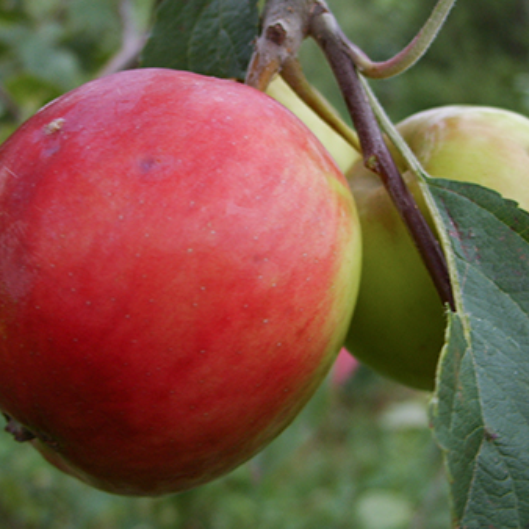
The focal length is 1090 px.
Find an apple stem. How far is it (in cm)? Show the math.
Position in the image: (316, 100)
Edges: (282, 64), (359, 149)
Size in pixels = √((359 − 282)² + (149 − 64)²) = 115 px
True size ≈ 2.2 cm
Distance = focal length × true size / size in pixels = 1090 × 2.2 / 115 = 20.9 cm
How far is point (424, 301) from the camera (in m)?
0.209
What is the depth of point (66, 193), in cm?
17.3
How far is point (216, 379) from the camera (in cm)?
17.5
